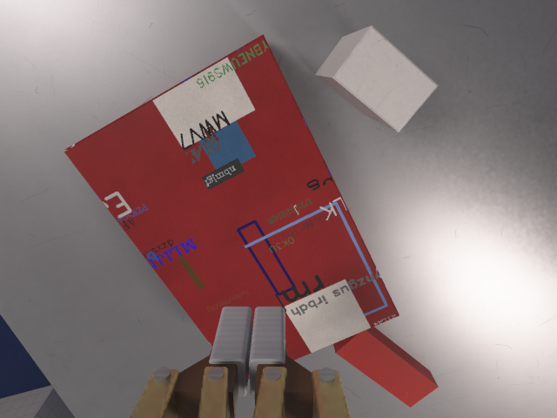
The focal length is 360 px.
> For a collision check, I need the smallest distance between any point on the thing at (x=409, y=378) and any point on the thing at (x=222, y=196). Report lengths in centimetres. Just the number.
2
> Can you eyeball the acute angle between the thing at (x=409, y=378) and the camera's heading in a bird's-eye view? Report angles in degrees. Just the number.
44
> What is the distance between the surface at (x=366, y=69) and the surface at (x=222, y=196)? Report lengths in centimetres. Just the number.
9
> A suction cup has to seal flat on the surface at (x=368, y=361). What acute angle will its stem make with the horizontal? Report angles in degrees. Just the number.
90
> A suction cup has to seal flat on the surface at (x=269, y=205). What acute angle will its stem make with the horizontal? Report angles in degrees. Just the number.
90
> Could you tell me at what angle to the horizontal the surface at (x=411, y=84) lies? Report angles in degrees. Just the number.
0
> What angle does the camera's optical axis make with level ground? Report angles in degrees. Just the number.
68
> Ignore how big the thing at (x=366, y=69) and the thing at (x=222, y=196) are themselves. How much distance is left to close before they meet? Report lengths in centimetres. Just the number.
2
